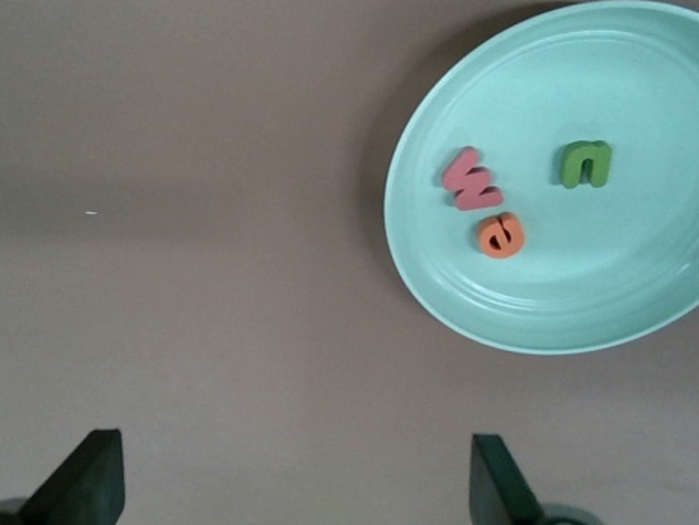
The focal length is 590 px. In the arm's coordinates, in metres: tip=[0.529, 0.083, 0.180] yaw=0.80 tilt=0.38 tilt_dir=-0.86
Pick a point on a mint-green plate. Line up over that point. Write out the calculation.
Mint-green plate: at (653, 80)
Spot straight below the gripper: (327, 180)
Gap right in the image ≈ 0.159 m
Gap up in the image ≈ 0.058 m
Image right, in the arm's axes = (cos(yaw), sin(yaw)) = (cos(0.80), sin(0.80)) = (0.697, 0.717)
Image up, in the arm's axes = (-sin(yaw), cos(yaw)) = (-0.717, 0.697)
Move = gap right * image right + gap up * image up = 0.159 * (0.697, 0.717) + 0.058 * (-0.717, 0.697) = (0.069, 0.154) m
New position = tip + move = (0.529, 0.083) + (0.069, 0.154) = (0.598, 0.237) m
Length of the move = sqrt(0.069^2 + 0.154^2) = 0.169 m
Lined up before the move (within 0.02 m)? 0.169 >= 0.02, so no
